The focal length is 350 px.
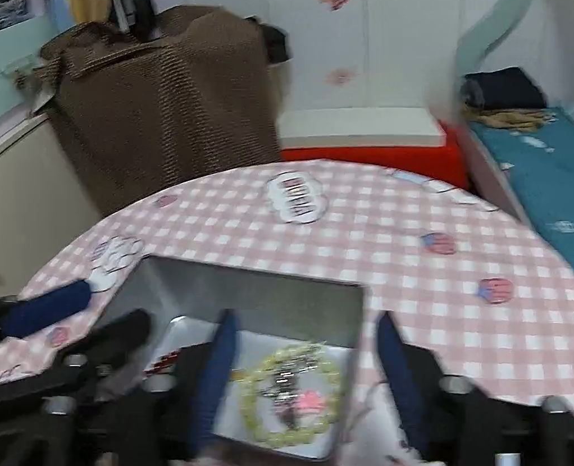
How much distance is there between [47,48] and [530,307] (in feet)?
3.90

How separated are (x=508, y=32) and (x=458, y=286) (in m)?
1.39

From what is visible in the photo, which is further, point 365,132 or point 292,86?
point 292,86

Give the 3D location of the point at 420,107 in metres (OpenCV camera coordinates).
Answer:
(0.564, -0.536, 1.333)

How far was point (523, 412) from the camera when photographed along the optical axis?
62 mm

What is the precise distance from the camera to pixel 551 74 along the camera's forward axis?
1.07 m

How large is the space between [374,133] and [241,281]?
110.6cm

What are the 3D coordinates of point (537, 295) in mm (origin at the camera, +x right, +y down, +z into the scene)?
(196, 50, 218)

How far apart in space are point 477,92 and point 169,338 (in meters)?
1.24

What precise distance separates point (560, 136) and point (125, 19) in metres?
1.67

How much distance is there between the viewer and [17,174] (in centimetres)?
67.3

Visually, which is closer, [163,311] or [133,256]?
[163,311]

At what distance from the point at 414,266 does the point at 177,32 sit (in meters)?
1.16

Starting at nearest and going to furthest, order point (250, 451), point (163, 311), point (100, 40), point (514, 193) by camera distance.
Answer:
point (250, 451)
point (163, 311)
point (514, 193)
point (100, 40)

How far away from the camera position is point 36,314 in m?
0.14

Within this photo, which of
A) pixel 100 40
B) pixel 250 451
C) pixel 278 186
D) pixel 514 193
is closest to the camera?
pixel 250 451

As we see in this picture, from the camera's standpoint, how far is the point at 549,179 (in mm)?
786

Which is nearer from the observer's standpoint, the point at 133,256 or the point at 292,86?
the point at 133,256

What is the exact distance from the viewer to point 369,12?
112.7 centimetres

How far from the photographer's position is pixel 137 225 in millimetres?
361

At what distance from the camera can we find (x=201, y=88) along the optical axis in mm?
717

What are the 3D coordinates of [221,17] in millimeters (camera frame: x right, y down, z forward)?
(-200, -634, 868)

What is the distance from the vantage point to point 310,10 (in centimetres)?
116.0
